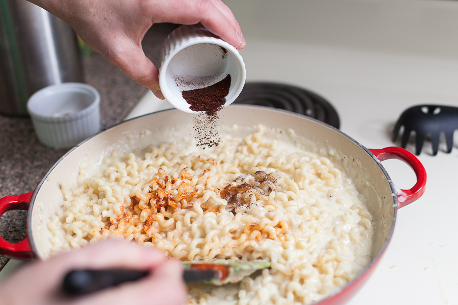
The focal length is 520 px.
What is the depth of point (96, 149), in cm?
56.9
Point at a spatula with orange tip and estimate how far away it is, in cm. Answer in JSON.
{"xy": [189, 274], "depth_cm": 37.3}
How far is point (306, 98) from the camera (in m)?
0.736
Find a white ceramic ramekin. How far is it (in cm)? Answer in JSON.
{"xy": [198, 64], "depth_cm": 51.6}
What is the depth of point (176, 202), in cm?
52.6
